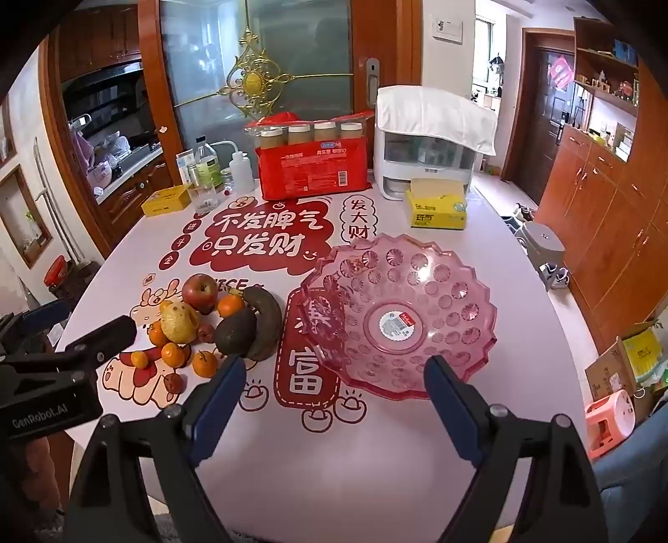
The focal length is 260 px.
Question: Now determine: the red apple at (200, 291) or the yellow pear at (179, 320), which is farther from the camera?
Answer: The red apple.

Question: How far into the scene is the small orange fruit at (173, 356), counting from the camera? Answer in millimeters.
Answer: Maybe 316 mm.

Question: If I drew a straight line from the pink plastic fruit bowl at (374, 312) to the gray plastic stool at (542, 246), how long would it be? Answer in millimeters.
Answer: Looks like 1197 mm.

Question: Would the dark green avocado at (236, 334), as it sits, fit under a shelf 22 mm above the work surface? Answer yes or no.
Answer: no

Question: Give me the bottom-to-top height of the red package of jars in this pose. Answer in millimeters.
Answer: I'd say 203 mm.

